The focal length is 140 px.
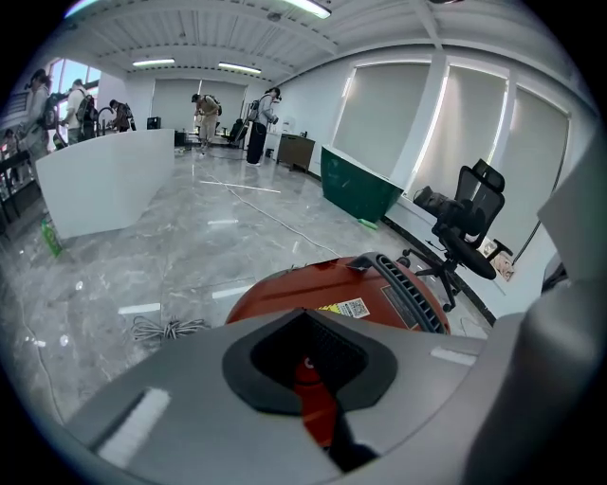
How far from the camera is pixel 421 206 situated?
136.1 cm

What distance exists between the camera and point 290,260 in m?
0.770

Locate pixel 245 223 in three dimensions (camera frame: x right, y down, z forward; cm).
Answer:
(-39.0, -11.3, 93.4)

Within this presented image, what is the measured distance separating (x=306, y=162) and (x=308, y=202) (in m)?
1.969

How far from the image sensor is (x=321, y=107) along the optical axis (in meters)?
2.444

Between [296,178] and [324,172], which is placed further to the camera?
[296,178]

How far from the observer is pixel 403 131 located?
147.6 centimetres

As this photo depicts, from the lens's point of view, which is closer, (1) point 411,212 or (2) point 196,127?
(1) point 411,212

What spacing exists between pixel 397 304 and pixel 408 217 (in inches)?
73.79

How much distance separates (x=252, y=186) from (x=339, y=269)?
167.6 centimetres

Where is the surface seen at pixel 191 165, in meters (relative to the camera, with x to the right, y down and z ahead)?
(-1.791, -1.201, 1.801)

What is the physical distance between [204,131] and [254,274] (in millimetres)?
4554

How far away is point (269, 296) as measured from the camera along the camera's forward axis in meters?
0.134

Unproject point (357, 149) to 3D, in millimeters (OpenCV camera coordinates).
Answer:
(967, -1595, 2173)

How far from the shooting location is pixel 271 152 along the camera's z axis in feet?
13.438

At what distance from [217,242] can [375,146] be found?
8.272 ft

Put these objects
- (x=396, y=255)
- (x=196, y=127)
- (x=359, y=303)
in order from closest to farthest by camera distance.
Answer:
(x=359, y=303)
(x=396, y=255)
(x=196, y=127)

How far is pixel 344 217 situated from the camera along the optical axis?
1.520m

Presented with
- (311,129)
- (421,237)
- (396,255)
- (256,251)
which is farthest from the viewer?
(311,129)

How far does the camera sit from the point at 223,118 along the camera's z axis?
13.291ft

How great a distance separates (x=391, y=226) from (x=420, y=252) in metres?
0.507

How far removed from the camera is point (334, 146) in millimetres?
2546
